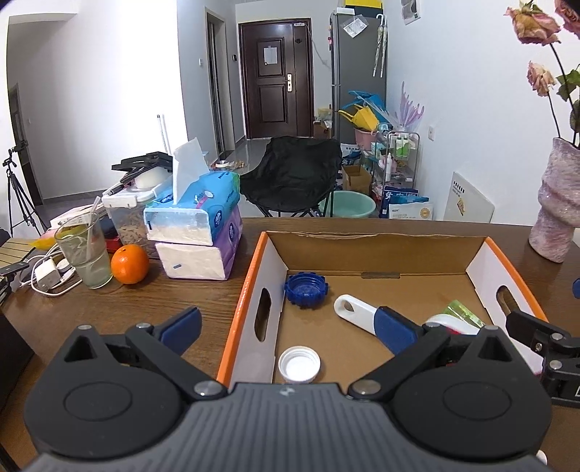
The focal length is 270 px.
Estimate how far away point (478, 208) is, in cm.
102.6
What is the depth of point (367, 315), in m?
0.29
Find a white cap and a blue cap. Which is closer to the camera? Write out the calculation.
White cap: pixel (299, 362), depth: about 25.4 cm
Blue cap: pixel (307, 291), depth: about 33.2 cm
Depths: 25.4 < 33.2
Answer: white cap
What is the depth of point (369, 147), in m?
2.32
